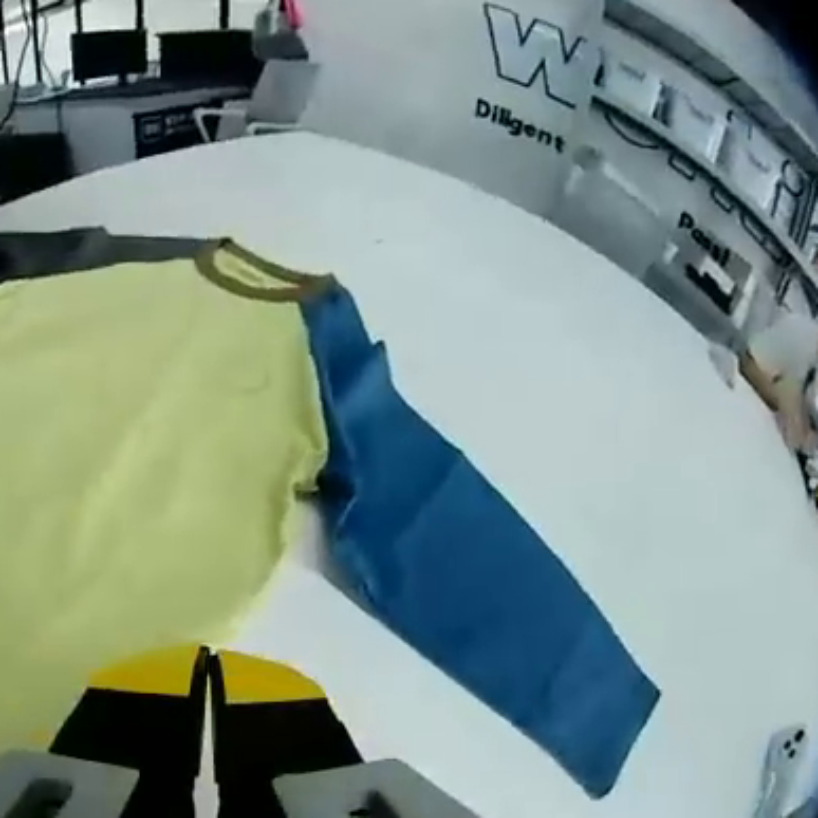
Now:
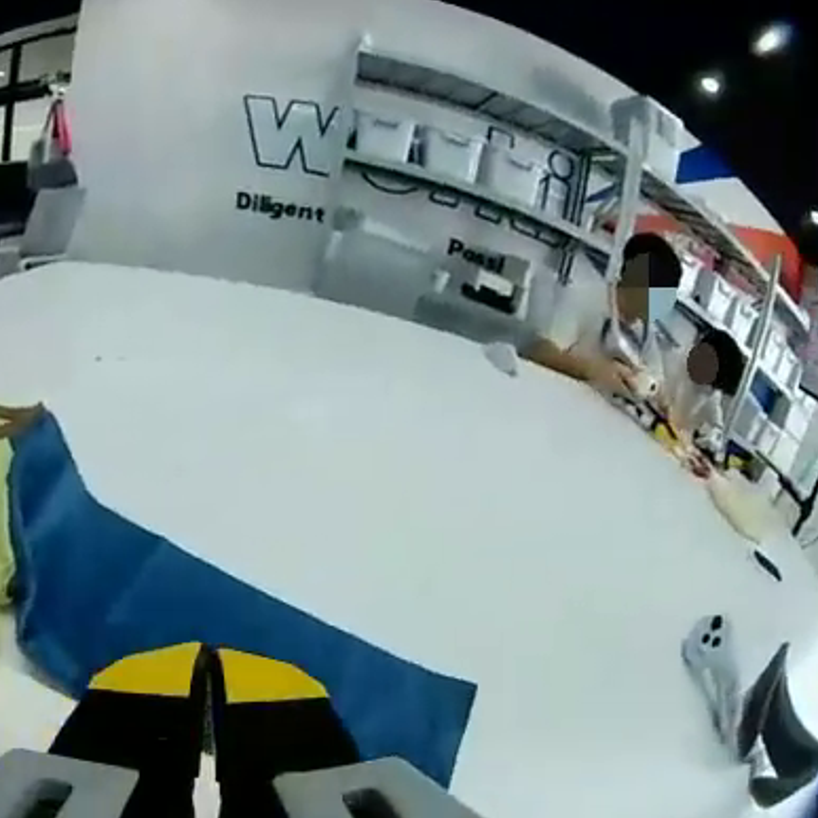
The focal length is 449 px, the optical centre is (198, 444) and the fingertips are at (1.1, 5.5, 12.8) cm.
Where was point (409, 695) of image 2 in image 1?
[618, 683]
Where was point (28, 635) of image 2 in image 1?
[339, 535]
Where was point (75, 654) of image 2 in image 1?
[374, 567]
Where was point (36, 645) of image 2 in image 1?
[343, 549]
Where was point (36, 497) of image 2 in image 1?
[344, 379]
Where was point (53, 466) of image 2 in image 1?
[358, 347]
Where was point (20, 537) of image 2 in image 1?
[335, 423]
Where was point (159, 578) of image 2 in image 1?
[452, 497]
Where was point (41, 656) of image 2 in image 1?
[346, 561]
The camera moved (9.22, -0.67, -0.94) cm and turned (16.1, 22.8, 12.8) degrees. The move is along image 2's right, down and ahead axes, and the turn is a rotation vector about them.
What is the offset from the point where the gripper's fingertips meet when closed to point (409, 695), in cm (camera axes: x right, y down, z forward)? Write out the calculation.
Same point in image 1: (618, 683)
Lens distortion: too large to triangulate
Depth: about 20.8 cm
Right of the camera: about 12.2 cm
Down from the camera: about 14.5 cm
Offset = (right, down, depth) - fingertips = (12.2, 14.5, 20.8) - (1.1, 5.5, 12.8) = (11.1, 9.0, 8.0) cm
If I closed now, would that point be between the fingertips? no
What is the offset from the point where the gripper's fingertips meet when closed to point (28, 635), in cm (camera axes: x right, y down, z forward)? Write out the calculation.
Same point in image 1: (339, 535)
Lens distortion: too large to triangulate
Depth: about 21.1 cm
Right of the camera: about -9.1 cm
Down from the camera: about 10.2 cm
Offset = (right, down, depth) - fingertips = (-9.1, 10.2, 21.1) - (1.1, 5.5, 12.8) = (-10.2, 4.7, 8.3) cm
If I closed now, would that point be between the fingertips? no
